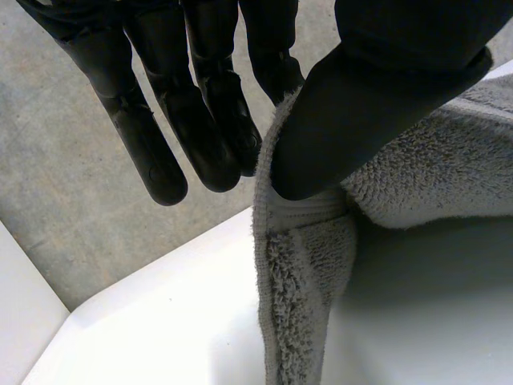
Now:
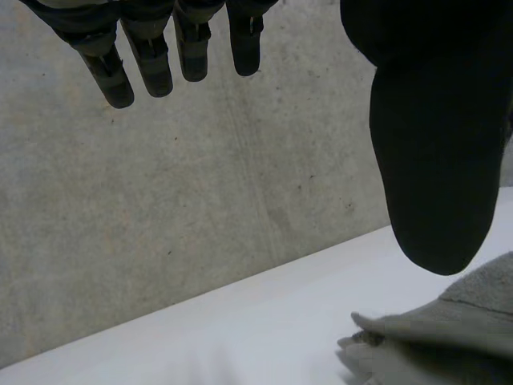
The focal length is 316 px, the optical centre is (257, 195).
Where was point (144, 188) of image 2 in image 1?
[46, 213]
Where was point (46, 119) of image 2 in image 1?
out of view
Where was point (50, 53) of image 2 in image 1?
out of view
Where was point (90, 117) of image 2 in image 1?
out of view
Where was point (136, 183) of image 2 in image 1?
[34, 211]
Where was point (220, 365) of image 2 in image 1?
out of view
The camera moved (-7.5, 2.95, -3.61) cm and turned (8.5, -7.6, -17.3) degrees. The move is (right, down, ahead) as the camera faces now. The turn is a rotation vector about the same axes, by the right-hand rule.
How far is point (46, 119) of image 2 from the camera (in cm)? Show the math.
Match in image 1: out of view, so can't triangulate
Estimated depth ≈ 56.8 cm
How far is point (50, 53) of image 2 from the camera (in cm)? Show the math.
Match in image 1: out of view, so can't triangulate
Estimated depth ≈ 57.5 cm
